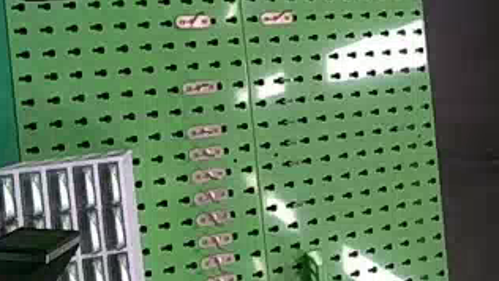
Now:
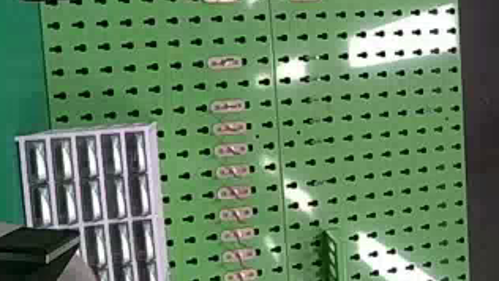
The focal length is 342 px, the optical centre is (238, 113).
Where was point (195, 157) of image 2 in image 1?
[172, 184]
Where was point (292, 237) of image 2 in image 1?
[274, 261]
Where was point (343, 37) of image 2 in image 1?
[316, 59]
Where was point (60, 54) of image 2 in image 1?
[30, 84]
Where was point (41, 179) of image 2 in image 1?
[9, 216]
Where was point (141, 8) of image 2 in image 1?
[114, 35]
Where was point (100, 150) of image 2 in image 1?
[72, 183]
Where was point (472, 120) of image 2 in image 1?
[442, 136]
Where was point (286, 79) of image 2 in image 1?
[262, 102]
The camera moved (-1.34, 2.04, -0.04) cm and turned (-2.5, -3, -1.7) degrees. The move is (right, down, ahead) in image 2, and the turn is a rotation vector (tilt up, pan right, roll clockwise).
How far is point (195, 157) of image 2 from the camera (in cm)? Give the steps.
Match in image 1: (172, 184)
Lens distortion: small
With the camera's turn undone = (172, 184) rotated by (2.5, 3, 1.7) degrees = (189, 166)
Disparity in y = 166 − 157 = 9 px, too small to triangulate
Estimated depth ≈ 77.3 cm
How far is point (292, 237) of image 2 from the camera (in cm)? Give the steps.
Match in image 1: (274, 261)
Lens distortion: small
With the camera's turn undone = (274, 261) rotated by (2.5, 3, 1.7) degrees = (287, 246)
Disparity in y = 246 − 237 = 9 px, too small to triangulate
Estimated depth ≈ 81.6 cm
